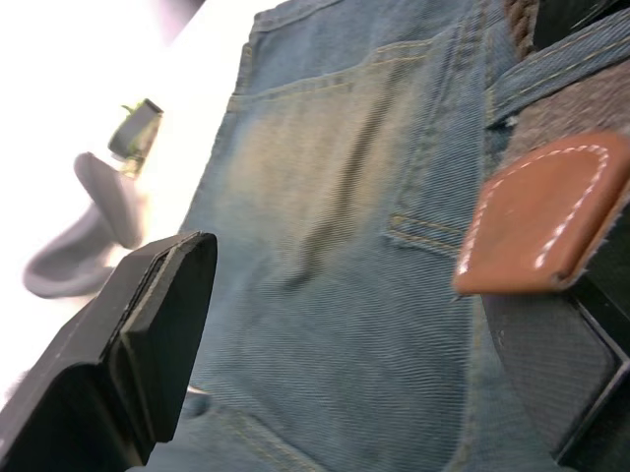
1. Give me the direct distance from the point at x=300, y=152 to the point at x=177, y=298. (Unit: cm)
19.5
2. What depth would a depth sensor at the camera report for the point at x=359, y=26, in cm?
24.9
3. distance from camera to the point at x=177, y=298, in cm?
7.4
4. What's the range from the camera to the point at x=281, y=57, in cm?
32.0
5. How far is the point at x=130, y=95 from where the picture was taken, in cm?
64.1
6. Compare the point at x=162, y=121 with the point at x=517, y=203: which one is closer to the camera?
point at x=517, y=203
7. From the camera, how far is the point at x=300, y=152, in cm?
25.6
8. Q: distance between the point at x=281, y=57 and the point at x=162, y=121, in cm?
41.4
